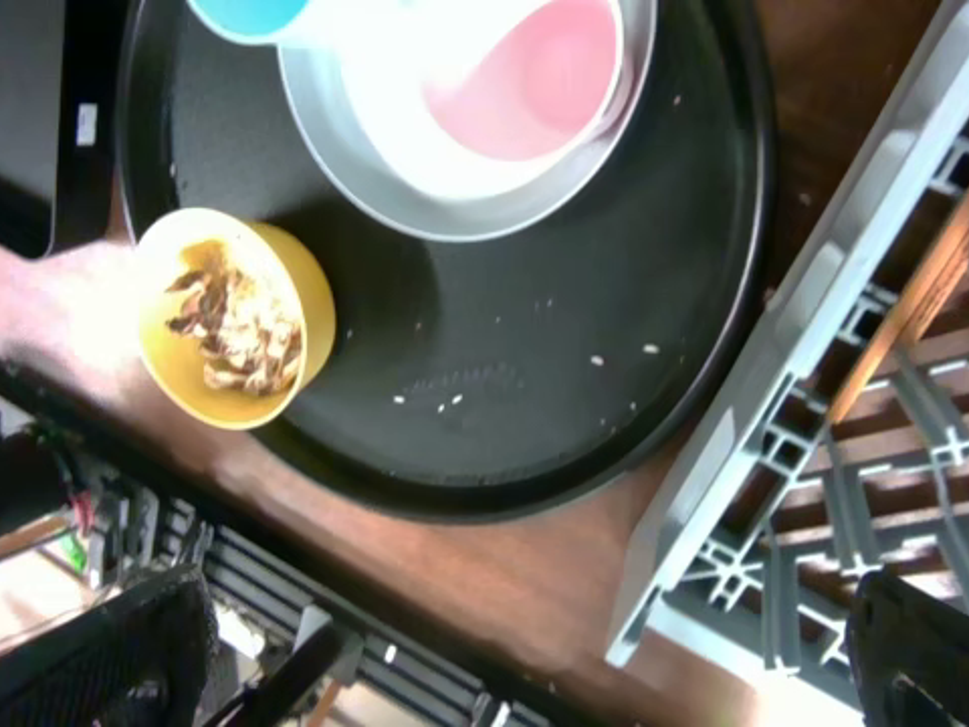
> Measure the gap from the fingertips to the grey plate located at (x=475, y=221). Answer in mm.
254 mm
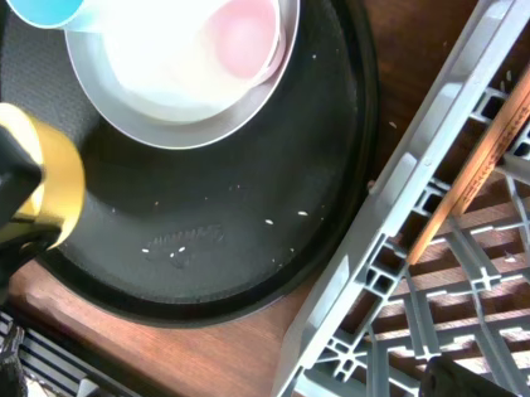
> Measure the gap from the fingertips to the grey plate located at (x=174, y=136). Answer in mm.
260 mm
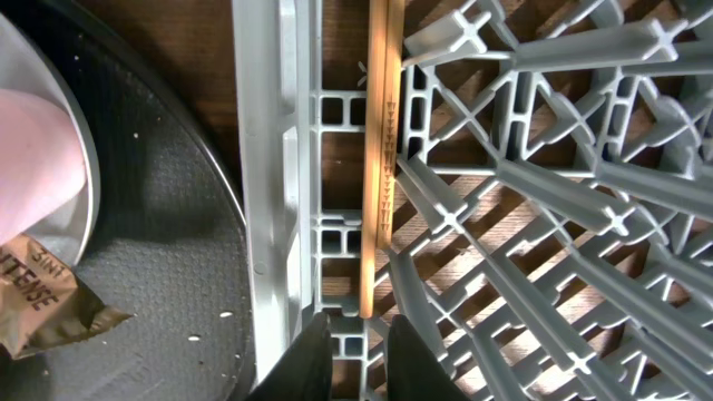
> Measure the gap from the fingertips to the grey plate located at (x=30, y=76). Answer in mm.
198 mm
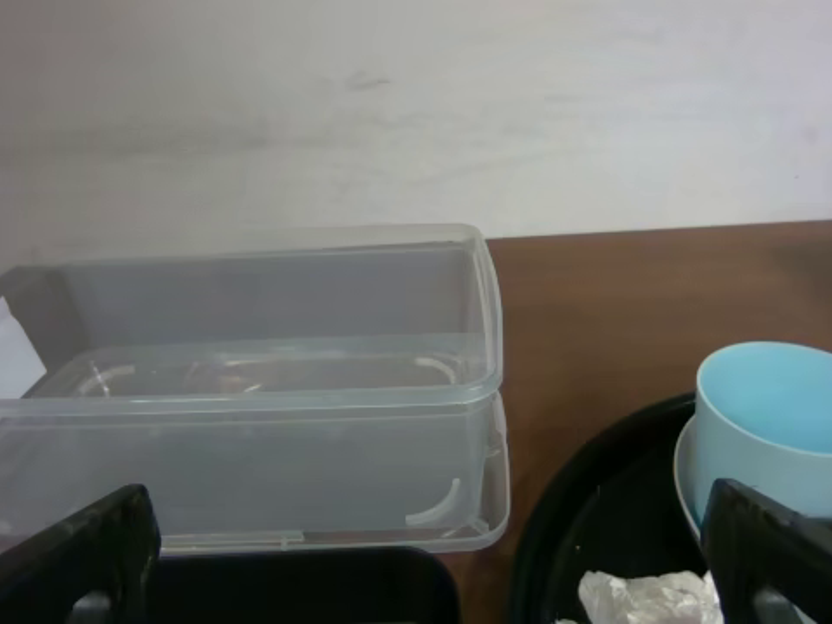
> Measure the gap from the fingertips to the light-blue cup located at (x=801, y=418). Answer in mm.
246 mm
